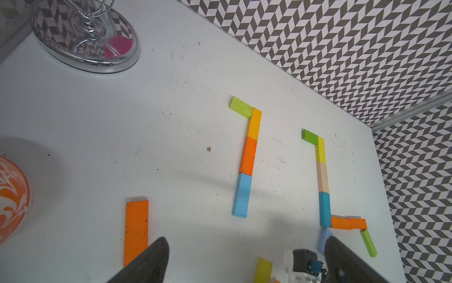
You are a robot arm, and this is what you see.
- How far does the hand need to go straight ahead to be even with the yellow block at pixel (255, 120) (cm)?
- 34.8 centimeters
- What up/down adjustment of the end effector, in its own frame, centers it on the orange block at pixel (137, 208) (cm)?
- 10.2 centimeters down
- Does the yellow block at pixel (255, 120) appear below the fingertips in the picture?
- nope
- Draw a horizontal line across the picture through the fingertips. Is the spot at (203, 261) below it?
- yep
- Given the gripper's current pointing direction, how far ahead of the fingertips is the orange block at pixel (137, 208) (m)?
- 0.122 meters
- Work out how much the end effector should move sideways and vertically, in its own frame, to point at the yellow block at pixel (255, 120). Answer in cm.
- 4.6 centimeters to the right; 3.7 centimeters down
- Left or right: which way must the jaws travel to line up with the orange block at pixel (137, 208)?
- left
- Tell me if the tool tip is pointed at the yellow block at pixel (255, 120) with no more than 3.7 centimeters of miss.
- nope
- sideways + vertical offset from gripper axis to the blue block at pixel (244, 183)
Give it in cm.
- 1.3 centimeters to the right; 13.1 centimeters down
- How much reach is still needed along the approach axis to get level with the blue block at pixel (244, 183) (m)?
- 0.218 meters
